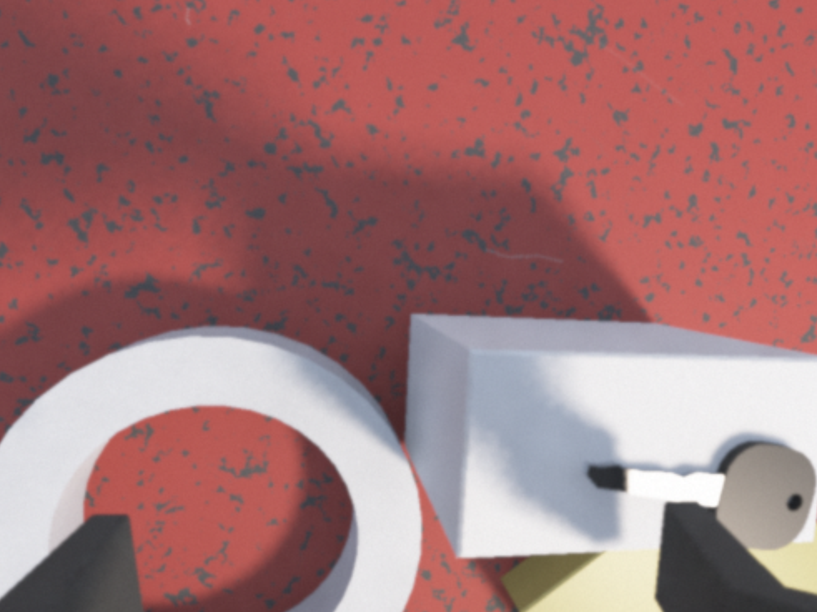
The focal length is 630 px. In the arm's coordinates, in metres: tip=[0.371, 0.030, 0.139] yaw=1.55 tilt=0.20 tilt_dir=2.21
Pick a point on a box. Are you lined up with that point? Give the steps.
Box: at (583, 406)
Spot straight below the gripper: (375, 460)
Gap right in the picture ≈ 0.036 m
Gap up in the picture ≈ 0.025 m
Picture right, in the arm's axes = (cos(yaw), sin(yaw)) = (cos(1.55), sin(1.55)) = (0.021, 1.000)
Picture up, in the arm's axes = (-sin(yaw), cos(yaw)) = (-1.000, 0.021)
Move = gap right × picture right + gap up × picture up = 0.036 × (0.021, 1.000) + 0.025 × (-1.000, 0.021) = (-0.024, 0.037) m
New position = tip + move = (0.371, 0.030) + (-0.024, 0.037) = (0.347, 0.067) m
Length of the move = √((-0.024)² + 0.037²) = 0.044 m
Lined up (within 0.02 m)? 0.044 ≥ 0.02, so no
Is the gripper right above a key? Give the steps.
Key: at (732, 489)
Spot straight below the gripper: (375, 460)
Gap right in the picture ≈ 0.068 m
Gap up in the picture ≈ 0.006 m, ignoring height (the point only appears below the landing spot because of the viewpoint)
Picture right, in the arm's axes = (cos(yaw), sin(yaw)) = (cos(1.55), sin(1.55)) = (0.021, 1.000)
Picture up, in the arm's axes = (-sin(yaw), cos(yaw)) = (-1.000, 0.021)
Move = gap right × picture right + gap up × picture up = 0.068 × (0.021, 1.000) + 0.006 × (-1.000, 0.021) = (-0.005, 0.068) m
New position = tip + move = (0.371, 0.030) + (-0.005, 0.068) = (0.366, 0.098) m
Length of the move = √((-0.005)² + 0.068²) = 0.068 m
Lined up (within 0.02 m)? 0.068 ≥ 0.02, so no
